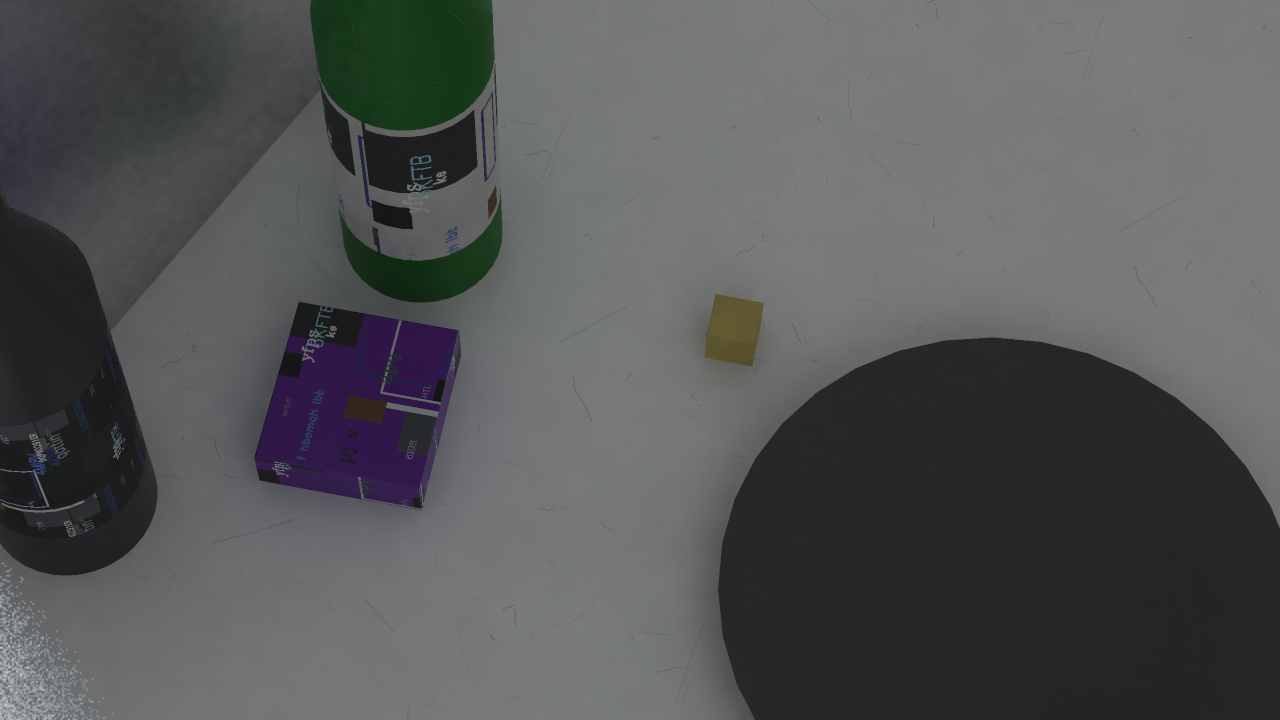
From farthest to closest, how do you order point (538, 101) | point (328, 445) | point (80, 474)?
1. point (538, 101)
2. point (328, 445)
3. point (80, 474)

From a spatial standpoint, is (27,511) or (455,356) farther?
(455,356)

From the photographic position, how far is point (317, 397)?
4.052 ft

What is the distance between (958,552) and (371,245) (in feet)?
0.988

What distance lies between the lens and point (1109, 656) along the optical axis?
1208 millimetres

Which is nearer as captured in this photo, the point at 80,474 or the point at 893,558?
the point at 80,474

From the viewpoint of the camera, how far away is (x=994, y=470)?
1.249 m

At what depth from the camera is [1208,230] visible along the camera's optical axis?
4.316 feet

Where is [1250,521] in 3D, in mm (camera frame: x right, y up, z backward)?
(272, -72, -1220)

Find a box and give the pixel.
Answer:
[359, 406]

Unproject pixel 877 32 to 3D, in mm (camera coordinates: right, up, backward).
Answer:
(119, 163, -1365)

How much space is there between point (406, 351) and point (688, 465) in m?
0.139

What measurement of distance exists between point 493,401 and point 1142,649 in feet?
1.032

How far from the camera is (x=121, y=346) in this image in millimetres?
1274

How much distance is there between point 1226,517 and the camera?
1.225 metres

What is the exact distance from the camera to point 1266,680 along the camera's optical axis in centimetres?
118.5

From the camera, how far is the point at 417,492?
4.004 ft
